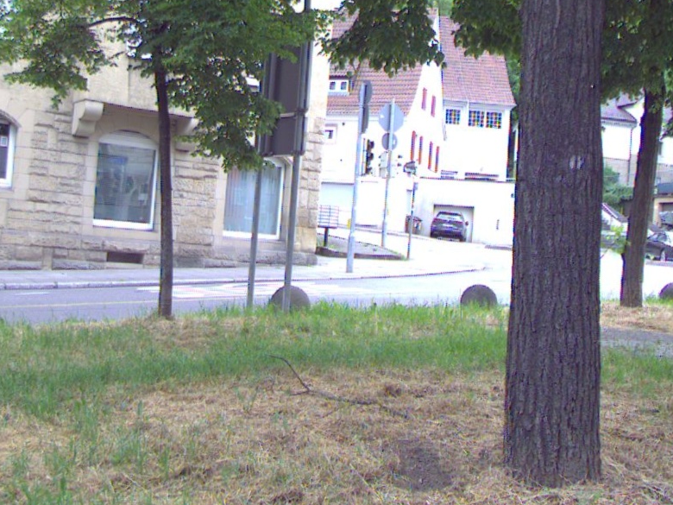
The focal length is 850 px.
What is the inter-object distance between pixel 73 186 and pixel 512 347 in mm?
15312

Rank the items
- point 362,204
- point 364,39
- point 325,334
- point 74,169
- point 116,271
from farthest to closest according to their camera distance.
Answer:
point 362,204
point 74,169
point 116,271
point 325,334
point 364,39

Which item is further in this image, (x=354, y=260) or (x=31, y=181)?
(x=354, y=260)

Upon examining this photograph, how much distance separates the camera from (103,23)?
8424 millimetres

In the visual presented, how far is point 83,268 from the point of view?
1715 cm

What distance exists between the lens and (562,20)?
4.12m

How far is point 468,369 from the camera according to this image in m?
6.43

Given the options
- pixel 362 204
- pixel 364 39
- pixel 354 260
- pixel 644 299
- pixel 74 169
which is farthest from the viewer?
pixel 362 204

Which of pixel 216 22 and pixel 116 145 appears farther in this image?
pixel 116 145

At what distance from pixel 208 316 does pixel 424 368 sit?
8.79 feet

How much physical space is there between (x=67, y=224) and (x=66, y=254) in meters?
0.63

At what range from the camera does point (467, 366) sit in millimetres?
6486

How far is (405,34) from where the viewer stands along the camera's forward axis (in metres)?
5.96

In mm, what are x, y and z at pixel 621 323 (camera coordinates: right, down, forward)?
(3412, 820, 10904)

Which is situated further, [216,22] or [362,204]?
[362,204]

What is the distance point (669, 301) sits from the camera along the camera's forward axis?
42.5 feet

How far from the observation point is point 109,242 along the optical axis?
60.5ft

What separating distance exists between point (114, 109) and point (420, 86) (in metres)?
34.2

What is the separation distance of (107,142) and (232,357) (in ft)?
46.4

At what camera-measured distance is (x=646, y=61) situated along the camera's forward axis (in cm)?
1223

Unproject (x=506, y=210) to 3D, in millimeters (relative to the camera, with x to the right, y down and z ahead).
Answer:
(781, -193, 4110)

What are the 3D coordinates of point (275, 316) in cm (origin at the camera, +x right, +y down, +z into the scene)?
(-63, 62, 852)

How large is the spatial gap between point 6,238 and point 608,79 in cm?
1189
